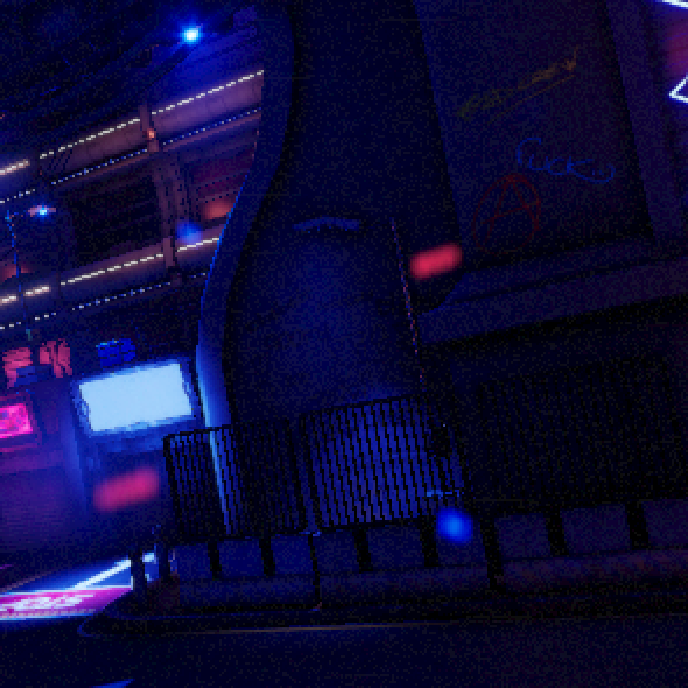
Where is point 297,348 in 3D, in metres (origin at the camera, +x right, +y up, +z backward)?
(-1.03, -0.11, -15.75)

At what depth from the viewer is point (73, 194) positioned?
89.7 feet

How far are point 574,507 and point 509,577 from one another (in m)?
1.27

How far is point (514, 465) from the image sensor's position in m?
10.8

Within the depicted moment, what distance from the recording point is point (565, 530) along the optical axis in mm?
9859

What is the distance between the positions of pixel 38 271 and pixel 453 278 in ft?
64.3

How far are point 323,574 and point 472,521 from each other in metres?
2.42

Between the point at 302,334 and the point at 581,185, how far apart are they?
676 cm

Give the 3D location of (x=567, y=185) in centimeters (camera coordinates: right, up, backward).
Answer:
(318, 227, -1097)

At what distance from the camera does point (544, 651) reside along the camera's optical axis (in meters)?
8.38

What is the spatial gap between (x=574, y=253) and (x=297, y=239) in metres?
6.54

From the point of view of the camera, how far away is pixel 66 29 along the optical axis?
14.2 meters

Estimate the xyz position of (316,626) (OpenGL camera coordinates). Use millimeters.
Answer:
(-427, -4033, -10568)

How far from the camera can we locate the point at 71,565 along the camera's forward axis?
18.7 meters

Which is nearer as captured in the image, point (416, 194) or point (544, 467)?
point (544, 467)

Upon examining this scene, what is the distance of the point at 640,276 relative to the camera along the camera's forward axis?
998 centimetres

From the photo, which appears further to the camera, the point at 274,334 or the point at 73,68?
the point at 274,334

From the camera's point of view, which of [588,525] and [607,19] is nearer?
[588,525]

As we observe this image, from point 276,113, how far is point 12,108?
5.68 m

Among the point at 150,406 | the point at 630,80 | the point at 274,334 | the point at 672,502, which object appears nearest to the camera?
the point at 672,502

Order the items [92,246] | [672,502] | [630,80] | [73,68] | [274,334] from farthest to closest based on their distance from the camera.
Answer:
[92,246] → [274,334] → [73,68] → [630,80] → [672,502]

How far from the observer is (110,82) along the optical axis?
88.5 feet

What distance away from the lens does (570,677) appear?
7.63m
